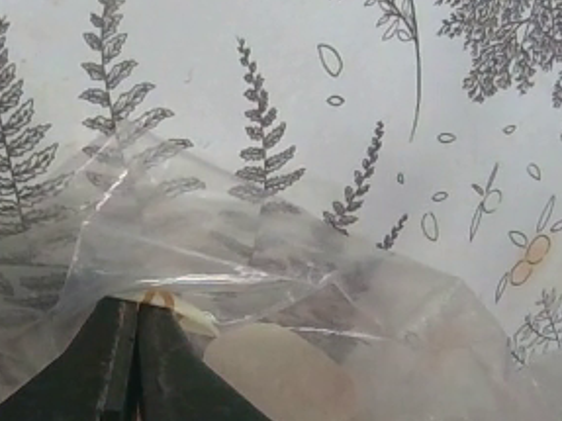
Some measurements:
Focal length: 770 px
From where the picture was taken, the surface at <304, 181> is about 0.168 metres away.
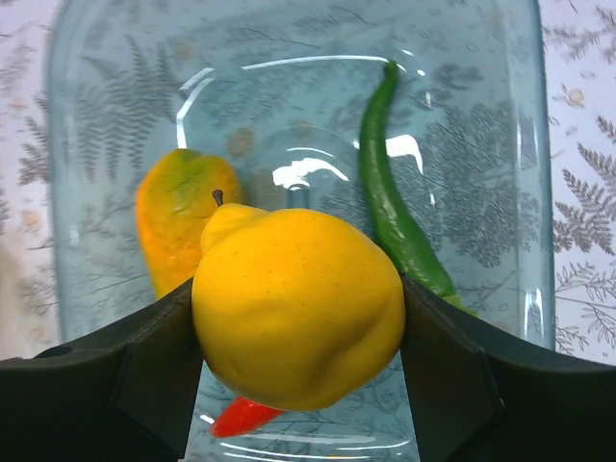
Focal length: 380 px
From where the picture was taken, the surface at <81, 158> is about 0.288 metres away.
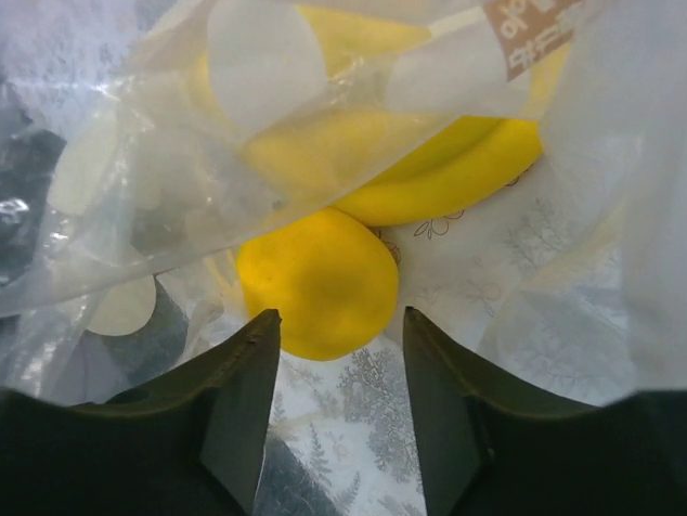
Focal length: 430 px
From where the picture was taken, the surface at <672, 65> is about 0.148 metres away.
